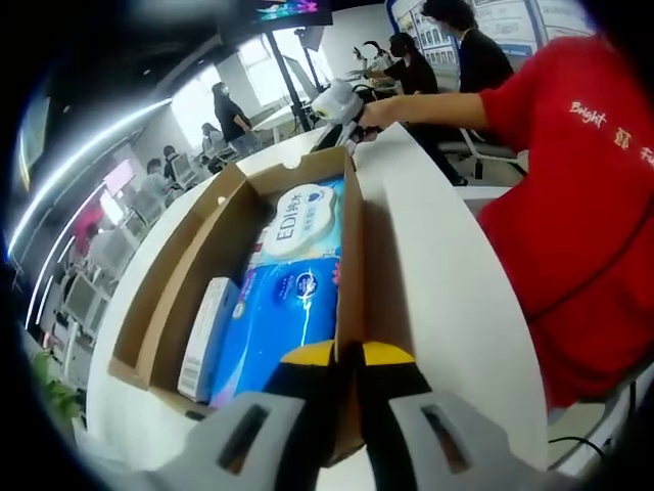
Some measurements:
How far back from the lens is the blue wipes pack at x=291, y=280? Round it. 17 centimetres
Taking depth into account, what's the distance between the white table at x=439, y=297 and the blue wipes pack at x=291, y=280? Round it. 13 centimetres
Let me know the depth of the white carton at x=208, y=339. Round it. 14 centimetres
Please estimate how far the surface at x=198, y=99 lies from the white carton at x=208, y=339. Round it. 468 centimetres
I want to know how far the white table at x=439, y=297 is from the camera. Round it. 18 centimetres
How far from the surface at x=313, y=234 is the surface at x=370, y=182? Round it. 19 centimetres
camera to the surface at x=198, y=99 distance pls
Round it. 273 centimetres
